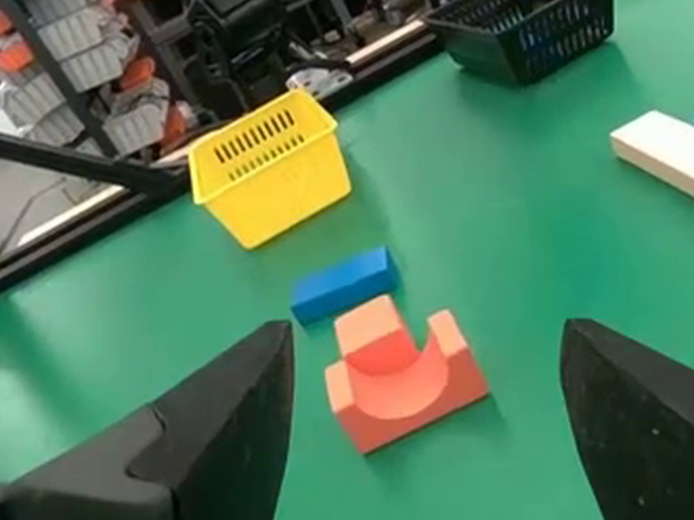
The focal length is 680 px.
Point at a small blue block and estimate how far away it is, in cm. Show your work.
Pixel: (359, 279)
Endpoints: (292, 306), (395, 264)
Apparent size = sqrt((395 - 292)^2 + (306 - 264)^2) = 111 px
Actual size ≈ 6.5 cm
Depth = focal length * actual size / apparent size = 680 * 6.5 / 111 = 39.8 cm
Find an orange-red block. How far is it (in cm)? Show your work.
Pixel: (401, 386)
Endpoints: (329, 396), (459, 333)
Apparent size = sqrt((459 - 329)^2 + (396 - 333)^2) = 144 px
Actual size ≈ 6.2 cm
Depth = focal length * actual size / apparent size = 680 * 6.2 / 144 = 29.3 cm
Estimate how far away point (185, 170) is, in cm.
68.3
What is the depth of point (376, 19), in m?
3.742
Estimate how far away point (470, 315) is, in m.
0.343
